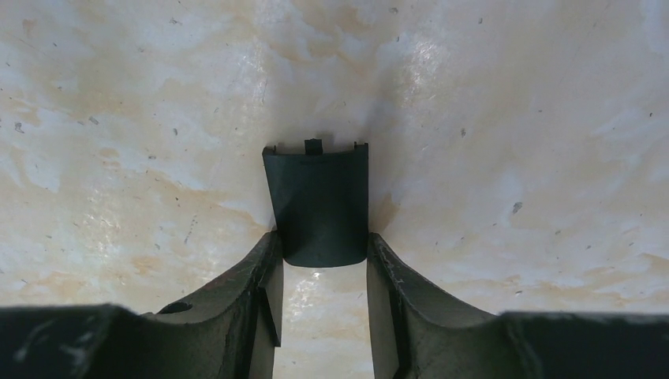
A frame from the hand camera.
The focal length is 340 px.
Operator: Between the spot at pixel (205, 48) and the black battery cover, which is at greater depth? If something is missing from the image, reply "NOT_FOUND".
Robot: black battery cover
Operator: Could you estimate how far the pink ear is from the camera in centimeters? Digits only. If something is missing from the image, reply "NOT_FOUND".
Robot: NOT_FOUND
Operator: Which of the two, the spot at pixel (241, 50) or the spot at pixel (629, 204), is further from the camera?
Robot: spot at pixel (629, 204)
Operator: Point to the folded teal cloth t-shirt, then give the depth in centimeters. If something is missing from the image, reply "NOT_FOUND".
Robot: NOT_FOUND
